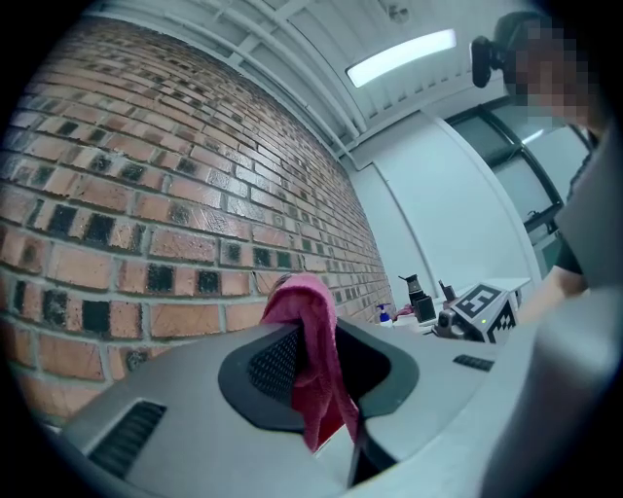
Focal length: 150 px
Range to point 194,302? roughly 0.190 m
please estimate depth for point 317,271 roughly 0.485 m
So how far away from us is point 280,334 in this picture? roughly 0.081 m
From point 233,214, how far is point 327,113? roughly 1.978 m
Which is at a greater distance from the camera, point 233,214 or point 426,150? point 426,150
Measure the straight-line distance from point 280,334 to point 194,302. roughly 0.205 m
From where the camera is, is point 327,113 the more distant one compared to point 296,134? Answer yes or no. yes
